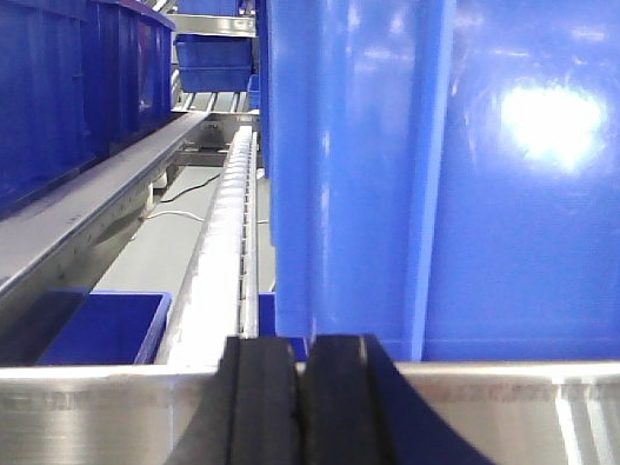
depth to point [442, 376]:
19.6 cm
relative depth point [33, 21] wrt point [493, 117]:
24.6 cm
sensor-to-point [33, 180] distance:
42.4 cm
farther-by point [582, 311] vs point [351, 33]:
3.8 cm
